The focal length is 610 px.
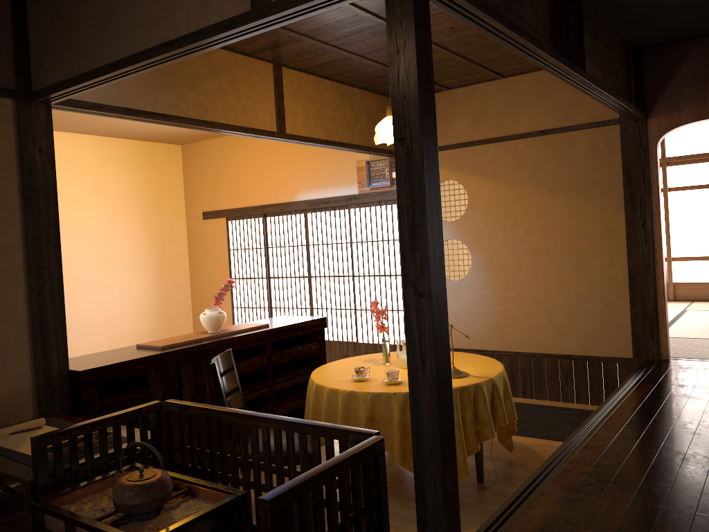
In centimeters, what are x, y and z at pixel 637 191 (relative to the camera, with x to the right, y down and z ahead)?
(238, -48, 516)

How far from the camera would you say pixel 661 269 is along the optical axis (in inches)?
200

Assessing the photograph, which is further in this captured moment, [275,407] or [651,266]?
[651,266]

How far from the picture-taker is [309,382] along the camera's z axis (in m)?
4.15

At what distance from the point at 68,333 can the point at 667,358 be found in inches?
245

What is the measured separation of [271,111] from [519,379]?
3372mm

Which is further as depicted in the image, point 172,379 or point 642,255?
point 642,255

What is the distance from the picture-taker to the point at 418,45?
195cm

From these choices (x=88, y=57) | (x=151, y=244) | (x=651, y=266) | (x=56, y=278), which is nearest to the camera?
(x=88, y=57)

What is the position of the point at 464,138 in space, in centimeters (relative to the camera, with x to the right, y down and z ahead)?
(108, -109, 606)

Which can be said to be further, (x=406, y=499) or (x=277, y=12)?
(x=406, y=499)

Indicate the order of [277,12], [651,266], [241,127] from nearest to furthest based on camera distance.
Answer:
[277,12]
[241,127]
[651,266]

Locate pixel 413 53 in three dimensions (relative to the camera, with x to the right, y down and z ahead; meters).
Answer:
(0.19, -0.62, 1.94)

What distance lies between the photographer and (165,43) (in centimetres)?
264

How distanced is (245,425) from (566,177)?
409 cm

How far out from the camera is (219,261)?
818 cm

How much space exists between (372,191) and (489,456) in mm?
3252

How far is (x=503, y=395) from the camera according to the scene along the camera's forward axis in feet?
12.8

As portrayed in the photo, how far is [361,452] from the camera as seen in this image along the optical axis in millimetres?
1899

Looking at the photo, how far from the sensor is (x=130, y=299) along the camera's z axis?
7.76 metres

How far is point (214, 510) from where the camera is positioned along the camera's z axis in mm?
2007

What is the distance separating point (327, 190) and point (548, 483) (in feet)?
15.7

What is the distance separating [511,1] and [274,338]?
284 centimetres
